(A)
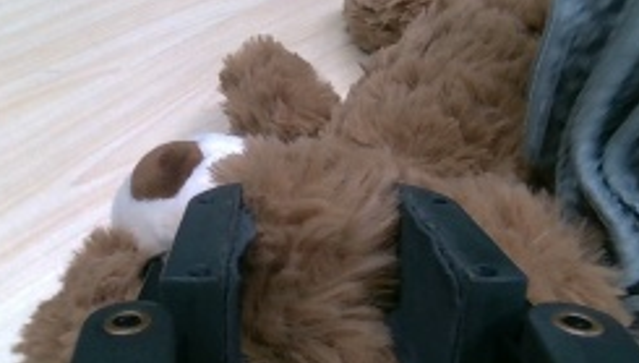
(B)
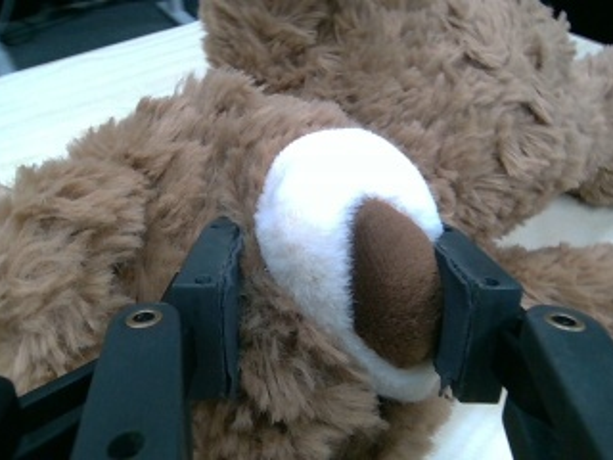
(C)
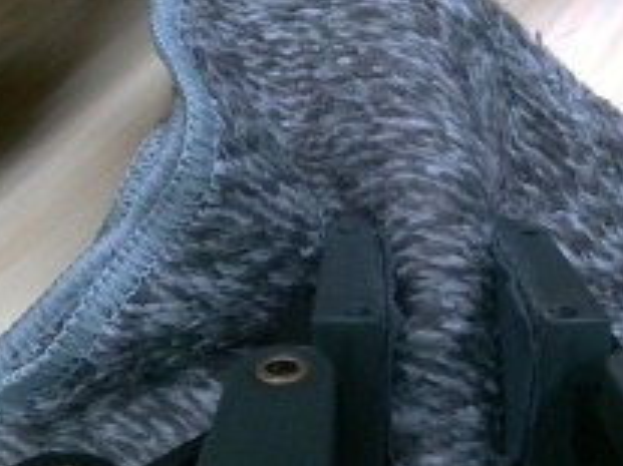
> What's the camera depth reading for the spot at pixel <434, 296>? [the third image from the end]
~82 millimetres
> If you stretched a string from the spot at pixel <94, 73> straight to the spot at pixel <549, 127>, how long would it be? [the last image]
~107 millimetres
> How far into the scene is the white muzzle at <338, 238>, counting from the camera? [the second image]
~87 millimetres
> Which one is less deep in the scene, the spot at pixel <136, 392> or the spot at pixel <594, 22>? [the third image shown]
the spot at pixel <136, 392>
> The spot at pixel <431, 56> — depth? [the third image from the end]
~169 millimetres
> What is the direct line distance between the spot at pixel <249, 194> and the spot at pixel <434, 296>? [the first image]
~41 millimetres
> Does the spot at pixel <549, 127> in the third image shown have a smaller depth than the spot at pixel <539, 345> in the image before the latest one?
nope
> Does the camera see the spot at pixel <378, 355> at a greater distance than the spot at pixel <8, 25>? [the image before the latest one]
nope
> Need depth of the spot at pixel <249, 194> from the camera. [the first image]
~107 millimetres
